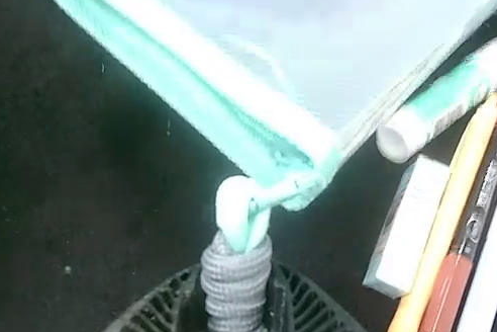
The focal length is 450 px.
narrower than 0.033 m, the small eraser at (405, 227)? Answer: Yes
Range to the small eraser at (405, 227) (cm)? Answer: 19.5 cm or so.
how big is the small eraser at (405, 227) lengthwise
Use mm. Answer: I make the small eraser at (405, 227) about 65 mm.
